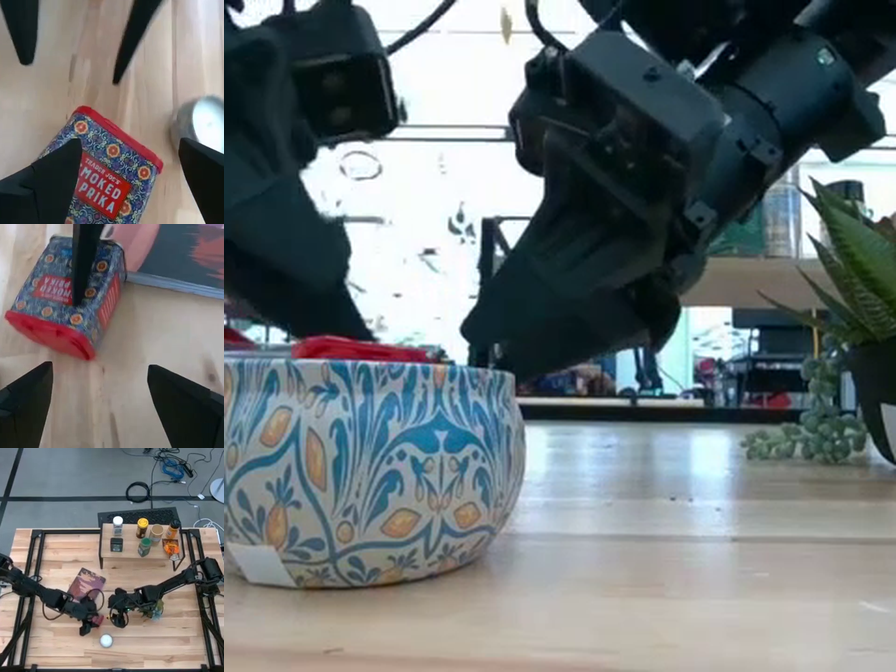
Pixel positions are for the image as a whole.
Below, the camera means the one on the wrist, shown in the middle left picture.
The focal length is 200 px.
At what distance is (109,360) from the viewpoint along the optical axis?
15.9cm

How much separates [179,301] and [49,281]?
0.343 feet

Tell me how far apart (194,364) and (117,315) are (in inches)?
2.75

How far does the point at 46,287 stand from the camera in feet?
0.461

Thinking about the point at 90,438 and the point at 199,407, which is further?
the point at 90,438

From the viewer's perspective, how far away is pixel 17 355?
173 mm

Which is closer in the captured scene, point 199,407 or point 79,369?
point 199,407

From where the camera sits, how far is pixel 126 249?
19.0 cm

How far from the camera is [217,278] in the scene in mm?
167

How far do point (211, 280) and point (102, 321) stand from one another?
0.091 metres

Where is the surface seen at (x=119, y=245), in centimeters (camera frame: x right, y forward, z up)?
(0.5, 15.7, 7.0)

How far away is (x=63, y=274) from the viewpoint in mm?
144

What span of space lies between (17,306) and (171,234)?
5.93 inches

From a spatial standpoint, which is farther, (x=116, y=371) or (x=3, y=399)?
(x=116, y=371)

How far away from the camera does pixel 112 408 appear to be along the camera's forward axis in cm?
14.5

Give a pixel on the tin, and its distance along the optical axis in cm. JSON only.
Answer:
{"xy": [66, 295], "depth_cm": 13.6}

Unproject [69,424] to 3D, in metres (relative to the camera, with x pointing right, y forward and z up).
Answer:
(-0.031, 0.143, -0.065)

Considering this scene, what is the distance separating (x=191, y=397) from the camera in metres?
0.075
